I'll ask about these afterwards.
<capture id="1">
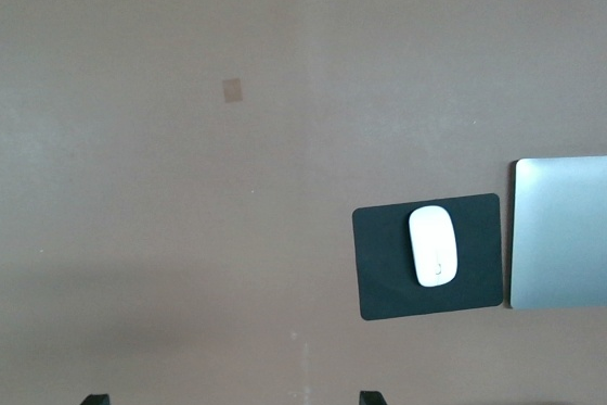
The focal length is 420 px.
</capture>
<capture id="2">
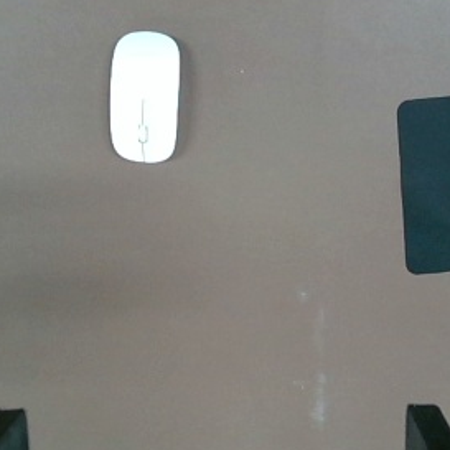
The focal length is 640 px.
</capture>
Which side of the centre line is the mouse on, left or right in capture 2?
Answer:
Left.
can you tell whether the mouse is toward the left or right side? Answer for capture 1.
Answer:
Right.
